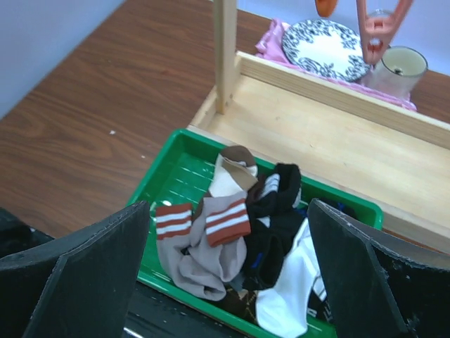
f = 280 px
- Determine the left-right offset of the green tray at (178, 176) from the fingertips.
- Left 94 mm
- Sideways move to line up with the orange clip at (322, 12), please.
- Right 73 mm
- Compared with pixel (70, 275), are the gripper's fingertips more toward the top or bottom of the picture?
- Top
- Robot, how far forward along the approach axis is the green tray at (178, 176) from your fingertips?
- 239 mm
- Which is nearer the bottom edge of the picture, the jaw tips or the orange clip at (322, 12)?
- The jaw tips
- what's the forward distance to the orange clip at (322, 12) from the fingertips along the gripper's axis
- 152 mm
